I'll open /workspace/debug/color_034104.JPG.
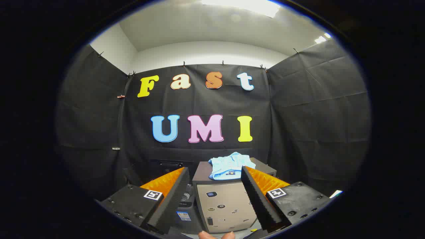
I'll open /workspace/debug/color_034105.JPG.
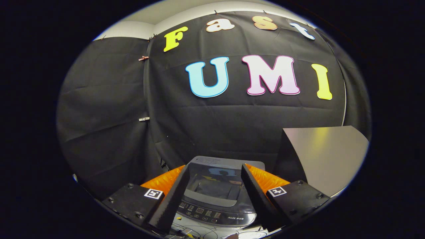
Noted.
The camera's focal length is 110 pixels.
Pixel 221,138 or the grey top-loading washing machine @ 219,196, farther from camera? Pixel 221,138.
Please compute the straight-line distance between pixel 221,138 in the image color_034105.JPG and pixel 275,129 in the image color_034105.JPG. 14.7 in.
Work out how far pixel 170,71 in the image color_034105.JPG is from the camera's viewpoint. 30.7 in.
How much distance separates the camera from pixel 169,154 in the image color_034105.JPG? 43.1 in.
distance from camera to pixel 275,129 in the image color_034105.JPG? 23.7 in.
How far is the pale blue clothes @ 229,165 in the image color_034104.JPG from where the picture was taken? 20.3 in.
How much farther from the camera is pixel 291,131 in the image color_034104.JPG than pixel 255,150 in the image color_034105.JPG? 6.5 in.
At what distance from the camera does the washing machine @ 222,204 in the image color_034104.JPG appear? 15.5 in.
